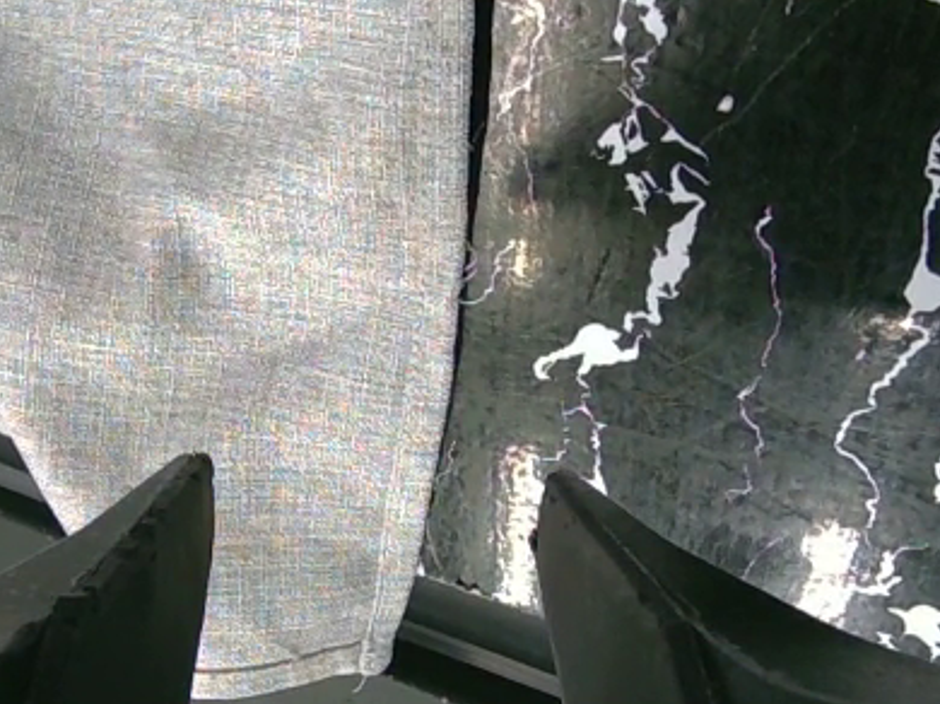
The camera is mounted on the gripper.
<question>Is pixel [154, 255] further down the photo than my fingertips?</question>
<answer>no</answer>
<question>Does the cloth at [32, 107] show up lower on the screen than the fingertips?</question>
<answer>no</answer>
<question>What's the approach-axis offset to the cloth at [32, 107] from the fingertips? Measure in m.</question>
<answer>0.098 meters</answer>
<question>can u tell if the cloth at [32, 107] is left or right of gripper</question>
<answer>left</answer>
